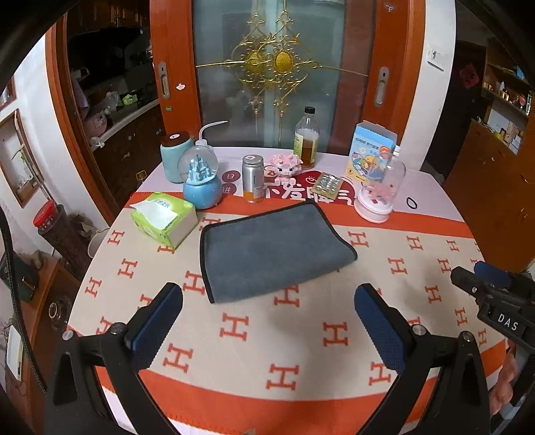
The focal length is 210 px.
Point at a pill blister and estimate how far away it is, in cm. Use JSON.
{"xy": [326, 186], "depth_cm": 56.7}
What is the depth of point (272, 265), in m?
0.380
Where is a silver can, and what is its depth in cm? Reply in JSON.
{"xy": [252, 184], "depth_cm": 48.0}
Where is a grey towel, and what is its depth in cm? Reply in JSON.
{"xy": [274, 249], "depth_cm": 40.8}
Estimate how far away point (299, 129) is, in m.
0.552
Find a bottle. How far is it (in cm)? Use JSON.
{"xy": [306, 141], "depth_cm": 55.8}
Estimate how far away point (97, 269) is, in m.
0.365
